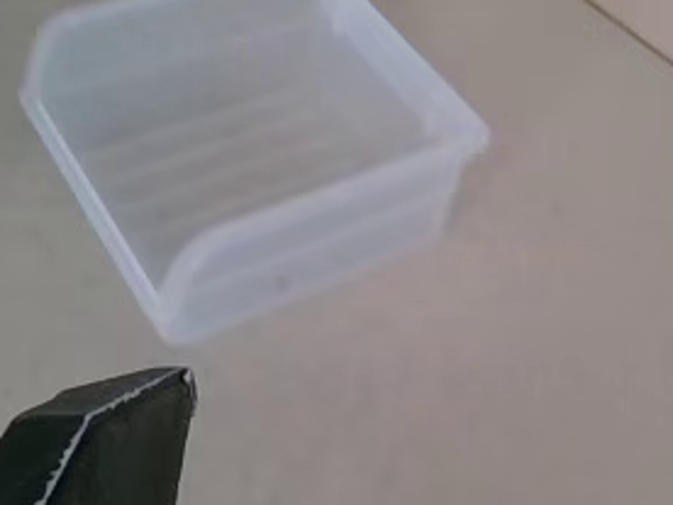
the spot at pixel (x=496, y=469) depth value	251mm
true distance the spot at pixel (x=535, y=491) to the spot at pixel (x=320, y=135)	145mm
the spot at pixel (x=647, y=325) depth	286mm
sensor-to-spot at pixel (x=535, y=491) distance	247mm
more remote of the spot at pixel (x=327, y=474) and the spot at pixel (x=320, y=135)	the spot at pixel (x=320, y=135)
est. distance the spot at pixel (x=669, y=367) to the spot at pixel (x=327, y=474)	107mm
